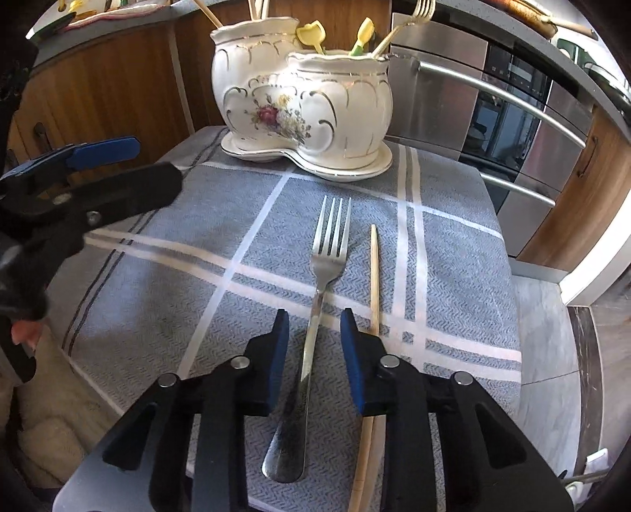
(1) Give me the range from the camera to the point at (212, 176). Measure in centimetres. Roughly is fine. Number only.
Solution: 23
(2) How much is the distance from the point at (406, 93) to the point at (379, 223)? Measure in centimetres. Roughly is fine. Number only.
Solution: 39
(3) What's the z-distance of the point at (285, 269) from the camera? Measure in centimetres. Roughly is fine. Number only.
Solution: 16
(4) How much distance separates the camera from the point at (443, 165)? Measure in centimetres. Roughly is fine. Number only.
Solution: 24
